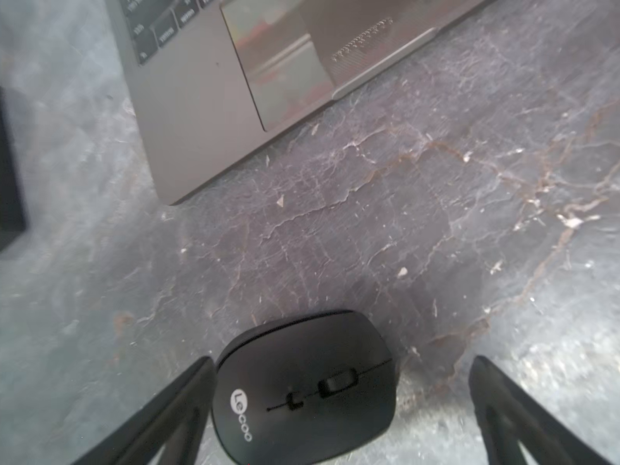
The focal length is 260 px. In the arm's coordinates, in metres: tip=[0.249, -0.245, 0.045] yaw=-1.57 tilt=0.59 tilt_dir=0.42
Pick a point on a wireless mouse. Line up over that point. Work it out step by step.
Wireless mouse: at (306, 390)
Where the gripper would land: (351, 352)
Offset right in the image ≈ -0.018 m
Offset up in the image ≈ -0.015 m
Image right, in the arm's axes = (cos(yaw), sin(yaw)) = (cos(-1.57), sin(-1.57)) = (0.001, -1.000)
Image up, in the arm's axes = (-sin(yaw), cos(yaw)) = (1.000, 0.001)
Move = offset right * image right + offset up * image up = -0.018 * (0.001, -1.000) + (-0.015) * (1.000, 0.001) = (-0.015, 0.018) m
Goal = tip + move = (0.249, -0.245) + (-0.015, 0.018) = (0.234, -0.227) m
Length of the move = sqrt((-0.015)^2 + 0.018^2) = 0.023 m
Lined up already (within 0.02 m)? 0.023 >= 0.02, so no
